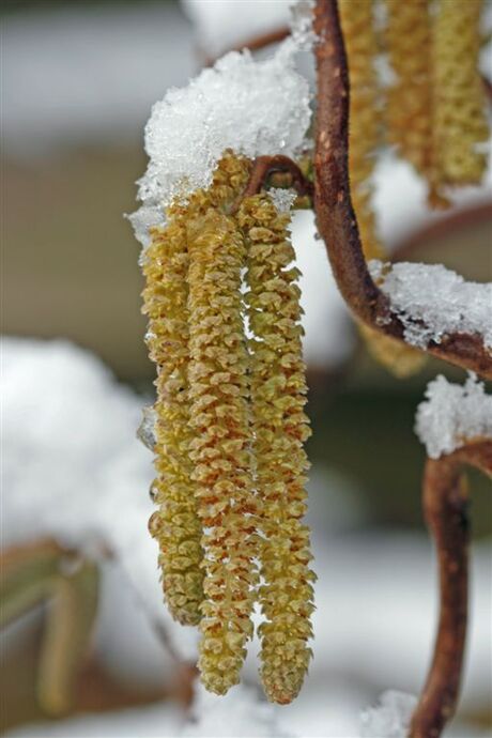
- the cluster of catkin at 229,430 observed depth: 16 cm
- the yellow catkin at 221,430 maximum length: 5 cm
- length of the cluster of catkin at 229,430: 5 cm
